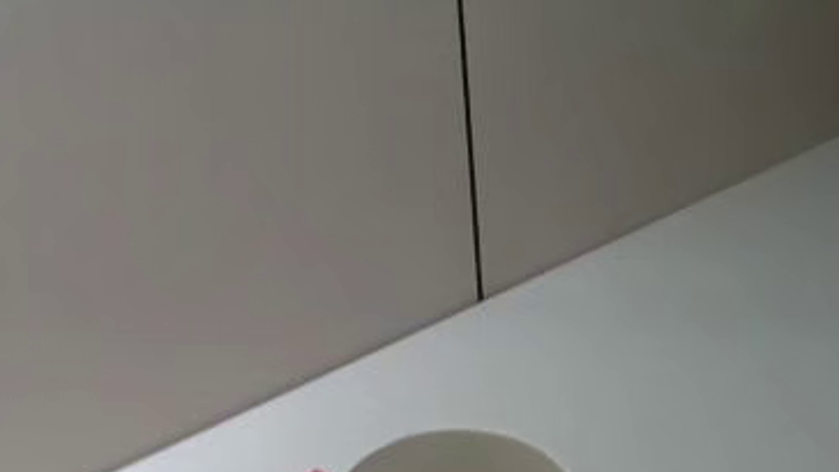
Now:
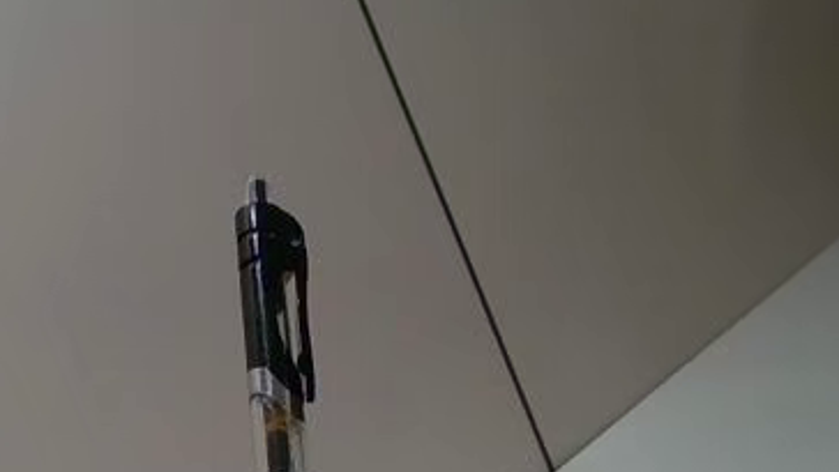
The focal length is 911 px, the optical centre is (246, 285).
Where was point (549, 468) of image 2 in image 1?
[479, 295]
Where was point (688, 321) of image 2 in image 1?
[650, 191]
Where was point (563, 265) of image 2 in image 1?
[555, 103]
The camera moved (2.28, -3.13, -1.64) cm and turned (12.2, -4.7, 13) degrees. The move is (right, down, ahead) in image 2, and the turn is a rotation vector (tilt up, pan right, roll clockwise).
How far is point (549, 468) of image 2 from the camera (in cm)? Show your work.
In image 1: (479, 295)
Lens distortion: small
With the camera's turn undone = (479, 295) rotated by (-12.2, 4.7, -13) degrees = (584, 429)
Parallax in y = 429 - 468 = -39 px
Pixels from centre = 429 - 285 = 144 px
Depth = (focal length · move down - pixels from centre · move ahead) / parallax = (911 · (-3.13) - 144 · (-1.64)) / (-39) = (-2851.43 - (-236.16)) / (-39) = -2615.27 / (-39) = 67.1 cm
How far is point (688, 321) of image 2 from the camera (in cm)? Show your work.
In image 1: (650, 191)
Lens distortion: small
With the camera's turn undone = (650, 191) rotated by (-12.2, 4.7, -13) degrees = (727, 284)
Parallax in x = 727 - 688 = 39 px
Pixels from centre = 727 - 246 = 481 px
Depth = (focal length · move right - pixels from centre · move ahead) / parallax = (911 · 2.28 - 481 · (-1.64)) / 39 = (2077.08 - (-788.84)) / 39 = 2865.92 / 39 = 73.5 cm
